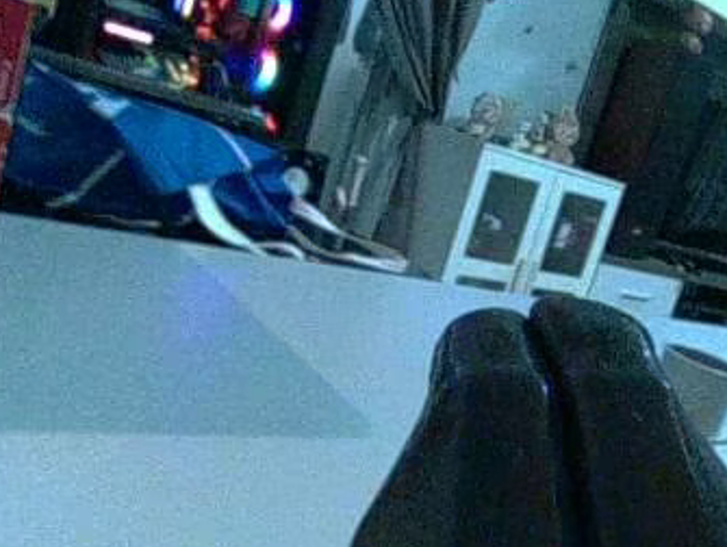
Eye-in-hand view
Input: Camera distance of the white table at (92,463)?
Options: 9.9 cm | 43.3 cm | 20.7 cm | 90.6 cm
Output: 43.3 cm
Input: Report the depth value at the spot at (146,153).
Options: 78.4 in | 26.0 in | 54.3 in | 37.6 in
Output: 37.6 in
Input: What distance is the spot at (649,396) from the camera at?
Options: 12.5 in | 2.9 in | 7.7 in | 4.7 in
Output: 2.9 in
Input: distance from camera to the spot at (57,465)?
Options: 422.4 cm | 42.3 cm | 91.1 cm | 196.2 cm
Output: 42.3 cm
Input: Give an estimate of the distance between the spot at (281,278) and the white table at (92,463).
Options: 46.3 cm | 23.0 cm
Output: 46.3 cm
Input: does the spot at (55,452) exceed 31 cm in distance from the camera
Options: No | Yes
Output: Yes
